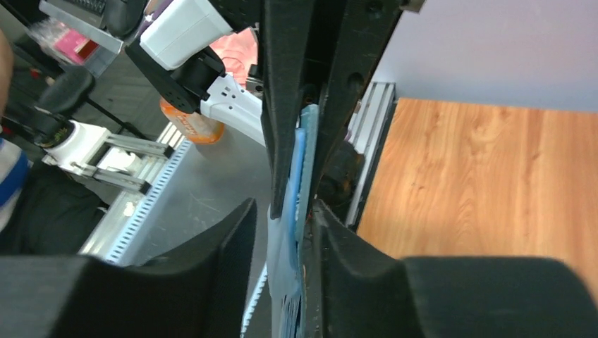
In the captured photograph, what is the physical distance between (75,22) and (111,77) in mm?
2714

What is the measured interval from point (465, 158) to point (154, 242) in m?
0.655

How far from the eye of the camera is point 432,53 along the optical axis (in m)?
0.603

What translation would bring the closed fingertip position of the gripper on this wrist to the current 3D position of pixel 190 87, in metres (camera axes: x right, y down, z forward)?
(-0.145, -0.133, 0.281)

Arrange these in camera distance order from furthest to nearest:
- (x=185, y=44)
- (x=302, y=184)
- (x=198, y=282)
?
(x=185, y=44) → (x=302, y=184) → (x=198, y=282)

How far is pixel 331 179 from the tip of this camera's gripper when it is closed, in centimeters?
32.1

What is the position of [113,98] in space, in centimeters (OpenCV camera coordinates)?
(-159.2, -59.5, 261.6)

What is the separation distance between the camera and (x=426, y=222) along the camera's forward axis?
0.516m

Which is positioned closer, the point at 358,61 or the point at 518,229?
the point at 358,61

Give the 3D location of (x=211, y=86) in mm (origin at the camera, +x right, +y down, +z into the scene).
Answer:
(-125, -119, 446)

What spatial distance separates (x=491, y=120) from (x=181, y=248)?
0.656 metres

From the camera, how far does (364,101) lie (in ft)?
2.312

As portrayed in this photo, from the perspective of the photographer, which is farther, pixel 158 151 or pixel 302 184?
pixel 158 151

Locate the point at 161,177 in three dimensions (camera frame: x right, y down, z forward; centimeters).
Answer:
(-33.7, 2.7, 75.8)

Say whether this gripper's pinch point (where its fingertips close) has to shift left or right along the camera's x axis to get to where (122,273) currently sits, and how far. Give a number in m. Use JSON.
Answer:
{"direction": "left", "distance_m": 0.018}

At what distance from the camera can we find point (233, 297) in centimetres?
10.2

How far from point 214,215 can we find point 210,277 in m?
0.599

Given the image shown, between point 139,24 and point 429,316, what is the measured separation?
0.546 meters

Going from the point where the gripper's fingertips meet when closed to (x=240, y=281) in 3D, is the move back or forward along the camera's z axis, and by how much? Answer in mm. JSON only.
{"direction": "back", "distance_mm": 35}

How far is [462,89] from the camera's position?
2.107ft

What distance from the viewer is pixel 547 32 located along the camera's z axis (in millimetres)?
490

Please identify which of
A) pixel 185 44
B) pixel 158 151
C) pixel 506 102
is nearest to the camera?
pixel 185 44

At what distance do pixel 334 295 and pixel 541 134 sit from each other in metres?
0.640

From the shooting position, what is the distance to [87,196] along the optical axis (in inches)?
33.12

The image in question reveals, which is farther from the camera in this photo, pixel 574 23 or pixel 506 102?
pixel 506 102

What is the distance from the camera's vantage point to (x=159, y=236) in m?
0.661

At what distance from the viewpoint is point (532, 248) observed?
449 millimetres
